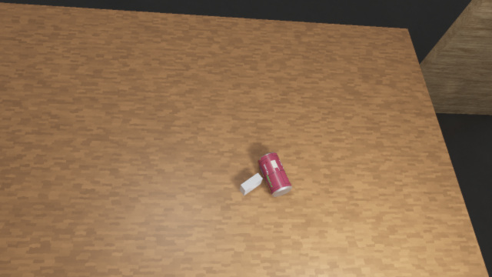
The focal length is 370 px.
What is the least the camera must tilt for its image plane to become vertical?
61 degrees

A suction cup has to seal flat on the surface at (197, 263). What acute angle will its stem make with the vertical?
0 degrees

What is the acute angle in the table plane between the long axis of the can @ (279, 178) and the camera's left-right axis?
69 degrees

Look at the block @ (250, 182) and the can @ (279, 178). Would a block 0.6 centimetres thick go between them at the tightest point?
Yep

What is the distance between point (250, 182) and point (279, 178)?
8.5 centimetres

